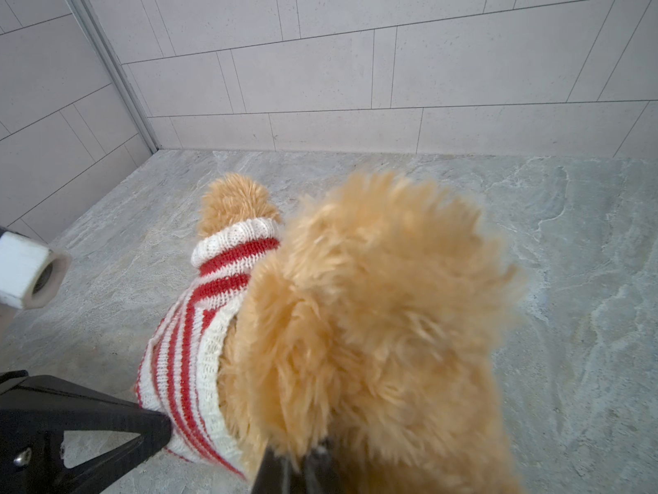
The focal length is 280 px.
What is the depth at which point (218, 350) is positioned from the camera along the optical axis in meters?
0.102

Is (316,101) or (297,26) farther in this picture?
(316,101)

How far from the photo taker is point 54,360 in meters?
0.333

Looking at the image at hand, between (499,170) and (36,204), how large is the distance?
3.099 feet

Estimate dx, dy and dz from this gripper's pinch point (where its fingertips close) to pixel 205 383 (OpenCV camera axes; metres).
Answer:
(-0.036, -0.005, 0.014)

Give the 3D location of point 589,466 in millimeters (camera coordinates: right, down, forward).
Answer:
(212, 169, 250)

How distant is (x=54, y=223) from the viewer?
0.575 metres

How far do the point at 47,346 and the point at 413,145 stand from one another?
0.727m

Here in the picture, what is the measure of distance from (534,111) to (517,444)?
1.640 ft

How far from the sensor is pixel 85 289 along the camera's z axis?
0.420 m

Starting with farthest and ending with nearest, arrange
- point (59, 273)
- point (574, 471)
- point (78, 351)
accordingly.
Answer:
point (78, 351)
point (574, 471)
point (59, 273)

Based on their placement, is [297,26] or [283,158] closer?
[297,26]

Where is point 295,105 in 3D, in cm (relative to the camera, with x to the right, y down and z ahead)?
(-8.0, -29.1, 63.0)

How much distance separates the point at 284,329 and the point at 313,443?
2.6 cm

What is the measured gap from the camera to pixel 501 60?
509 millimetres

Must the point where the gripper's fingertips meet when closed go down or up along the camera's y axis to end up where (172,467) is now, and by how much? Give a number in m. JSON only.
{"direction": "down", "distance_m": 0.150}

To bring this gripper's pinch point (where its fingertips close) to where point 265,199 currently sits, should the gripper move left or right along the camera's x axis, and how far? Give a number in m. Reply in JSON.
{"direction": "left", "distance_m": 0.023}

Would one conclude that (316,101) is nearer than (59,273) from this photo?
No

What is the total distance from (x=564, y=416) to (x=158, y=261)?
555 mm

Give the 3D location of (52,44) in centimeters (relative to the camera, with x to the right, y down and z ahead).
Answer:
(-60.4, -41.7, 55.7)

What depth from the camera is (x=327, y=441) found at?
0.228 ft

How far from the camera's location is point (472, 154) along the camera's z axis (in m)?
0.587

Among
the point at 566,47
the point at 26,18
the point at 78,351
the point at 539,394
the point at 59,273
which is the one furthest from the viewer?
the point at 26,18

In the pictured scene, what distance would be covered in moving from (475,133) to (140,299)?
2.156ft

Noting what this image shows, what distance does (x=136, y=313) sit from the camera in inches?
14.89

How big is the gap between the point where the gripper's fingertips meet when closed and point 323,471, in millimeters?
32

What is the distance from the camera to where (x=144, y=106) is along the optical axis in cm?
72.8
